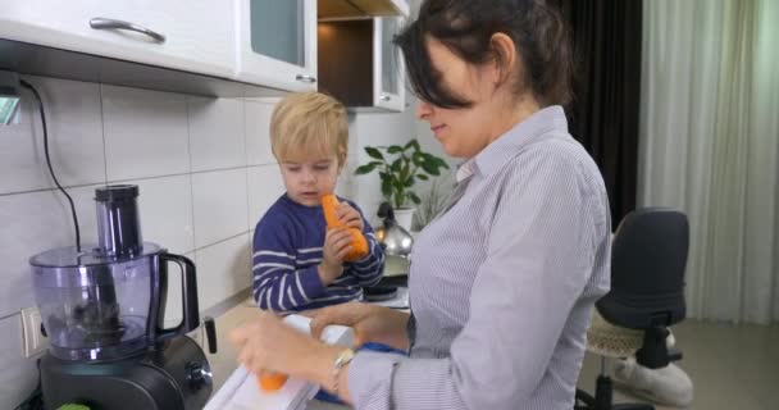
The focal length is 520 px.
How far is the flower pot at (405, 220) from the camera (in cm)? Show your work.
Endpoints: (408, 207), (408, 231)
Physical size ≈ 11.6 cm
Size in the image = 231 - 207 = 24 px
Depth = focal length · physical size / size in the image = 520 · 11.6 / 24 = 251.3 cm
